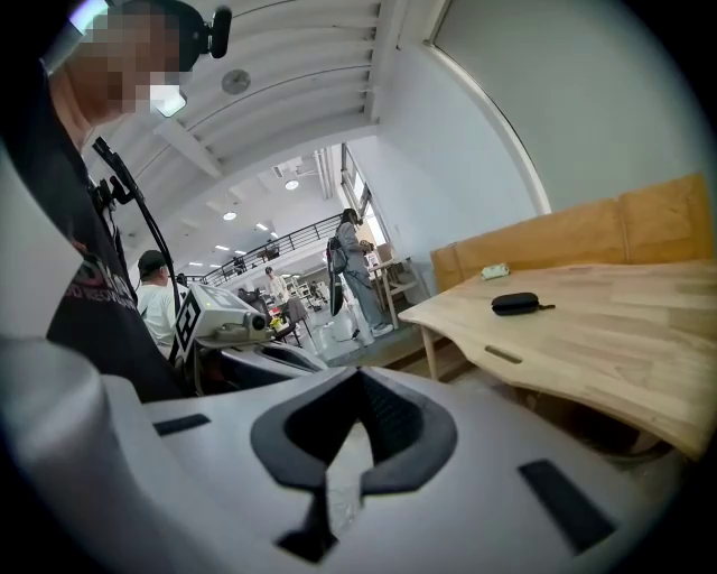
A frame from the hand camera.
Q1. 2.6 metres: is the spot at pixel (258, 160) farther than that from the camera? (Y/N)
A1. N

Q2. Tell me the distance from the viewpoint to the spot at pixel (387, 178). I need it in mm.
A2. Roughly 2092 millimetres.

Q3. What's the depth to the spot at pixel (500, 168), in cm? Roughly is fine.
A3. Around 68 centimetres.

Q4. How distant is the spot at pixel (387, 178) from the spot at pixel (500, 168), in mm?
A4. ~1671 millimetres

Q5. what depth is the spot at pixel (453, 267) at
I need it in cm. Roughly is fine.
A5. 143 centimetres, roughly.

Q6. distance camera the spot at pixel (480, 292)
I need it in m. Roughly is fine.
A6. Around 0.78 metres.

